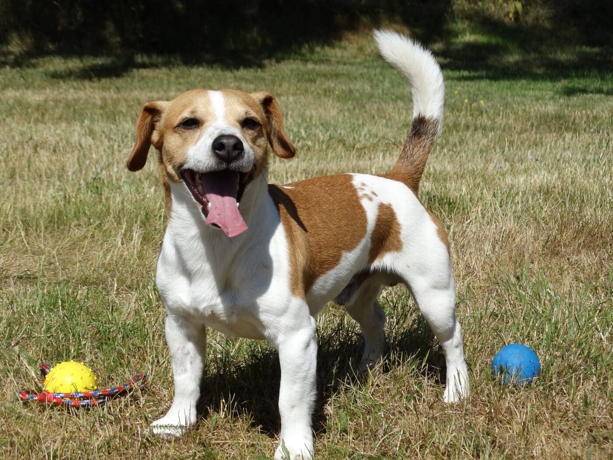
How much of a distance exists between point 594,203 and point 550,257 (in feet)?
2.71

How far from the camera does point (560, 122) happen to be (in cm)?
924

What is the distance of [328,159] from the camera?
709 centimetres

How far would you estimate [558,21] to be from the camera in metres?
21.8

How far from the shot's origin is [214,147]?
99.4 inches

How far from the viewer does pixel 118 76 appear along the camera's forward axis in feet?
52.6

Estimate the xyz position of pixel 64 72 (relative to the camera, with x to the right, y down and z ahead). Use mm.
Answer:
(-5854, -3820, 16203)

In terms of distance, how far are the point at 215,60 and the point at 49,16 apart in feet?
18.6

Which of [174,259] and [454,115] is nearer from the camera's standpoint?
[174,259]

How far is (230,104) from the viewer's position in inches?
110

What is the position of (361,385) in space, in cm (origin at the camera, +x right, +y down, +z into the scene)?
(27, 77, 333)

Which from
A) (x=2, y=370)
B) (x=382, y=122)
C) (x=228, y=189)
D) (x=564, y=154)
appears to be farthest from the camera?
(x=382, y=122)

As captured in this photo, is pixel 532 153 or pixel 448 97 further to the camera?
pixel 448 97

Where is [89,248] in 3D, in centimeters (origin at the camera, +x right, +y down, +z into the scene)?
(-157, 13, 483)

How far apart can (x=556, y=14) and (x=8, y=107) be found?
58.6 ft

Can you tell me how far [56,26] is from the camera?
20734mm

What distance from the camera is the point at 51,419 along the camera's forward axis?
296 centimetres

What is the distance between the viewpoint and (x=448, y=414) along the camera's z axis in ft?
9.93

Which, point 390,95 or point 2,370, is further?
point 390,95

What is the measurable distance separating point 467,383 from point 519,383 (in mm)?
247

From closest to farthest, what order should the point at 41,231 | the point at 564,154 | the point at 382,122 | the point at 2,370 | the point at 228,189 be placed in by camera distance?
the point at 228,189
the point at 2,370
the point at 41,231
the point at 564,154
the point at 382,122

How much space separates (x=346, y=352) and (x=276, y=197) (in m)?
1.24

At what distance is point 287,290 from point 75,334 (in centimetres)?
144
